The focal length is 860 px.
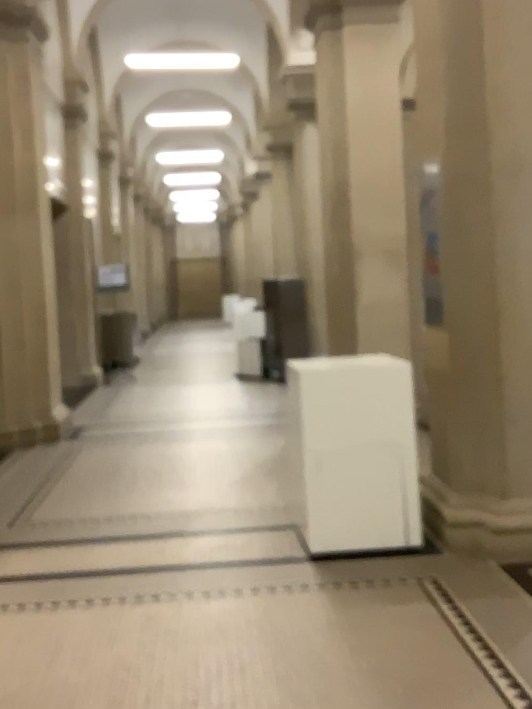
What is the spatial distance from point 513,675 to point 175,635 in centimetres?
135

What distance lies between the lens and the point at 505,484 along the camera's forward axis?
4607 mm

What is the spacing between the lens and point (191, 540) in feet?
16.0

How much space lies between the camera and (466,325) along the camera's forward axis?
4551 millimetres

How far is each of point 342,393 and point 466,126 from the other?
5.03 ft

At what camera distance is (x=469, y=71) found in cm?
445

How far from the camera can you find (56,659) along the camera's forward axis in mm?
3454

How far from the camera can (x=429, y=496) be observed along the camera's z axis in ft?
15.8

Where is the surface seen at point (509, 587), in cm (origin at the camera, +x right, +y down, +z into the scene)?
(111, 107, 403)

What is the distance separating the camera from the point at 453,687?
3.12 metres

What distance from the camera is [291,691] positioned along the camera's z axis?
314 cm

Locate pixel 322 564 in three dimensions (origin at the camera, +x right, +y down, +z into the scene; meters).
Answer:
(0.29, 1.07, 4.46)

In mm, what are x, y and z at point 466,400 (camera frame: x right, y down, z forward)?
(1067, 247, 4640)

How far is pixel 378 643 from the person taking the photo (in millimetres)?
3498
